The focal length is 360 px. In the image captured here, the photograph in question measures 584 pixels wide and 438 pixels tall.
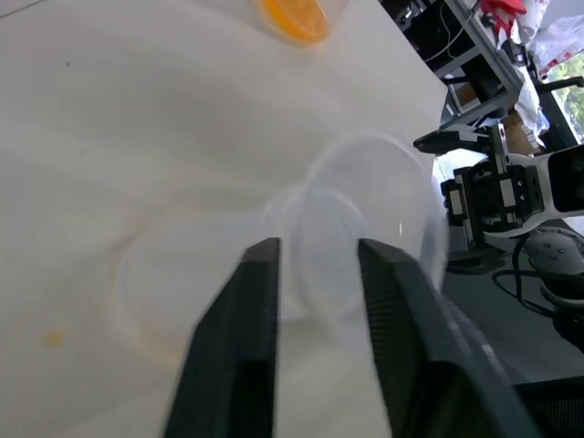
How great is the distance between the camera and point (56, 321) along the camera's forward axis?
6.62 inches

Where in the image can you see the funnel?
(366, 220)

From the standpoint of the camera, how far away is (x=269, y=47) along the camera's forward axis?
34.1 cm

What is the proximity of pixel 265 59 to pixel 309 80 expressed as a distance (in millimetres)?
54

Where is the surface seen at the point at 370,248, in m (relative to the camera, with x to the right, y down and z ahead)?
(0.020, 0.008, 0.090)

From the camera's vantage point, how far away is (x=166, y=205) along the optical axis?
21.7 cm

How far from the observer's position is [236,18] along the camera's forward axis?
326 mm

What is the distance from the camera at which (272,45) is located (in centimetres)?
34.5

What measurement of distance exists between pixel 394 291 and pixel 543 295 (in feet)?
1.449

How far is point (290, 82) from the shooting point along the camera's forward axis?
1.124ft

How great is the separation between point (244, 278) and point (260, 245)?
0.71 inches

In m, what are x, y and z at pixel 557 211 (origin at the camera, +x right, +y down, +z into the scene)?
(0.199, -0.005, 0.261)

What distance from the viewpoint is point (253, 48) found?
32.6cm

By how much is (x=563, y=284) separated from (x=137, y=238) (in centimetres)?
42.5

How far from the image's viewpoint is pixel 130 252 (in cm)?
19.7
